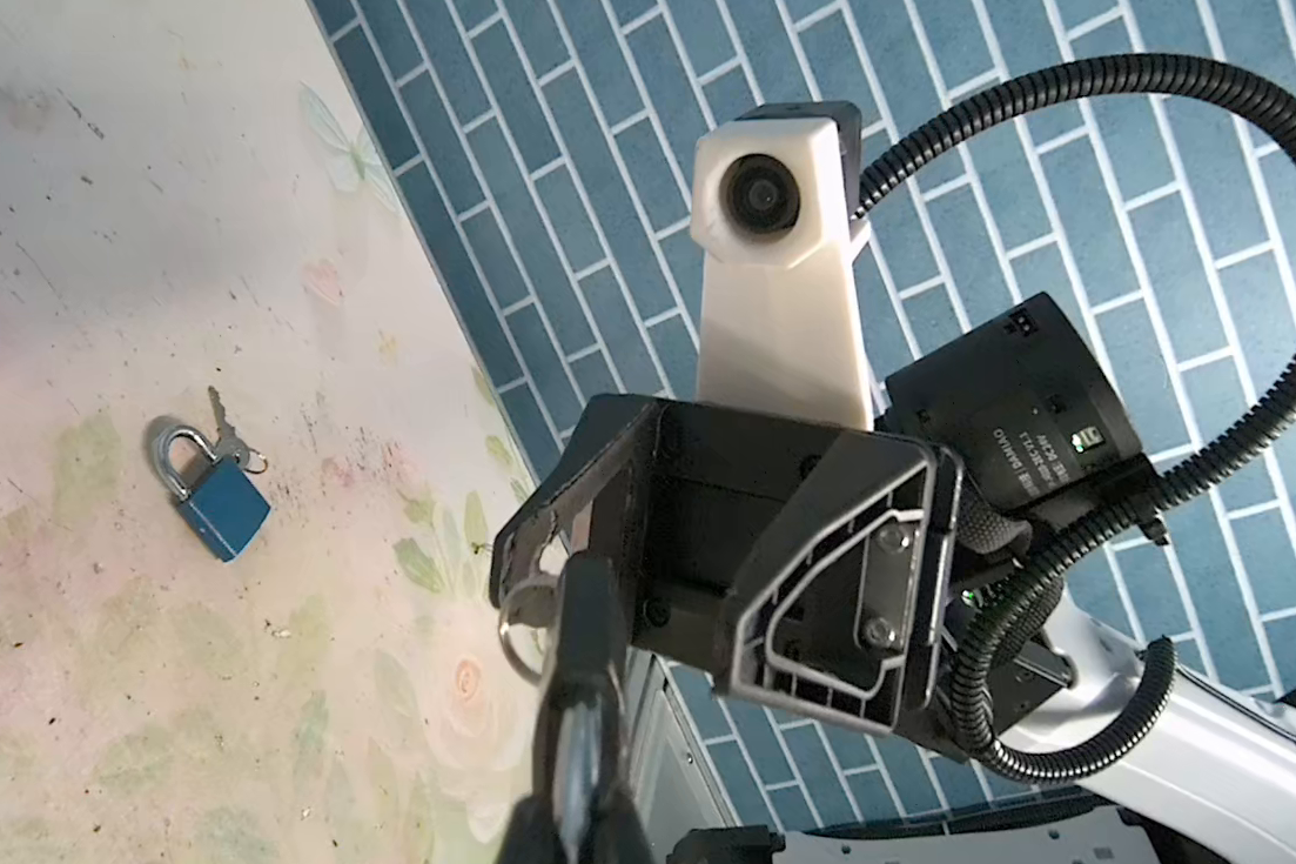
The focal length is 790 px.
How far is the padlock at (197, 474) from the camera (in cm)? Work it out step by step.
Actual size ≈ 6.5 cm
Edges: (161, 430), (251, 539)
Apparent size = √((251 - 161)² + (539 - 430)²) = 141 px
Distance from the camera = focal length × actual size / apparent size = 790 × 6.5 / 141 = 36.4 cm
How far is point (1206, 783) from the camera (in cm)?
29.3
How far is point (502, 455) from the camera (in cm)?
67.8
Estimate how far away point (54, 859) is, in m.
0.278
